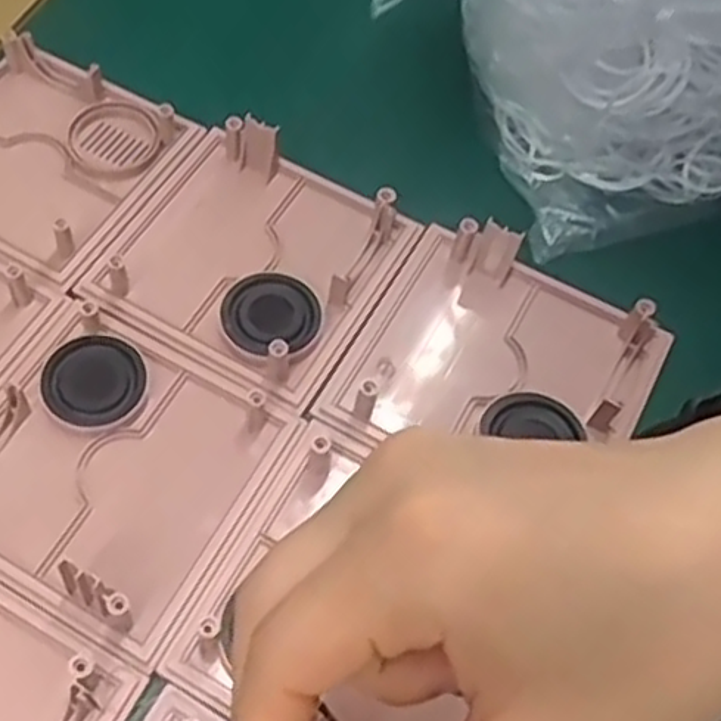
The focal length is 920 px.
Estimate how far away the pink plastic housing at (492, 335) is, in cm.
35.9
